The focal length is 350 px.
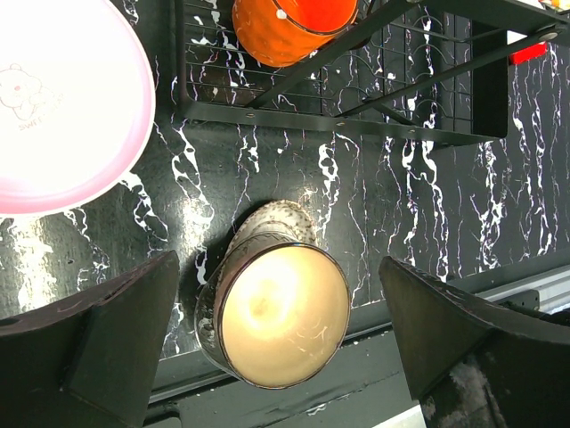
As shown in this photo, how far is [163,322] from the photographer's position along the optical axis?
0.128 m

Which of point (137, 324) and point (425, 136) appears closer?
point (137, 324)

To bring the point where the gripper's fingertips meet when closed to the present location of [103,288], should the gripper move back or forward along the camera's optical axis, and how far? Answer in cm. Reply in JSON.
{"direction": "back", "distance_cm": 5.1}

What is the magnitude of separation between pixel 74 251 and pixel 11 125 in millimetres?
111

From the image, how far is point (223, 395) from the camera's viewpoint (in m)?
0.359

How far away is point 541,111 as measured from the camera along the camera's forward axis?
1.985ft

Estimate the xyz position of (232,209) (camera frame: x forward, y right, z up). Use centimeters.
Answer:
(35.9, -5.6, 0.8)

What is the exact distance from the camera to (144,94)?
29.5 cm

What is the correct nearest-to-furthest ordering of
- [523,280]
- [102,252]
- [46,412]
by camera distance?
[46,412], [102,252], [523,280]

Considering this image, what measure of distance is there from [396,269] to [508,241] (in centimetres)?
55.1

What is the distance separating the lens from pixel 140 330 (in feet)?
0.350

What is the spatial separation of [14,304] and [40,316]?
0.267 meters

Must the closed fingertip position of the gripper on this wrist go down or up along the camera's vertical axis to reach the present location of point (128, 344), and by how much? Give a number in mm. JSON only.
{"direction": "down", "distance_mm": 17}

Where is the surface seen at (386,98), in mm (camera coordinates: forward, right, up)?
(285, 82, 98)

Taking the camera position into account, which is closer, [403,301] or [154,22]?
[403,301]

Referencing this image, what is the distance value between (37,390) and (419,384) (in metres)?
0.101

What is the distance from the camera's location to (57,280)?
0.958ft

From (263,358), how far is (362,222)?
206 mm

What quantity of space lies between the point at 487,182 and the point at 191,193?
0.460m

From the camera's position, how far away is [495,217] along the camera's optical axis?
0.556m

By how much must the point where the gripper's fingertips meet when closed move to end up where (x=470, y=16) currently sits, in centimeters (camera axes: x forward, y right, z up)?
(1.7, 9.1, 11.7)

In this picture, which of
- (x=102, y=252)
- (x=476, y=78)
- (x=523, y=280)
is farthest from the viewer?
(x=523, y=280)

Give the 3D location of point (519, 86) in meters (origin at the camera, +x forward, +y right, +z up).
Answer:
(0.575, 0.391, 0.218)

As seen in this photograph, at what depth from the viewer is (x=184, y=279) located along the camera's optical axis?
0.340m

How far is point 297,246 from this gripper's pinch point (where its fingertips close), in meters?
0.155

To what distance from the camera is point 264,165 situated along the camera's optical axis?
374 mm

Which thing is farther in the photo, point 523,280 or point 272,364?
point 523,280
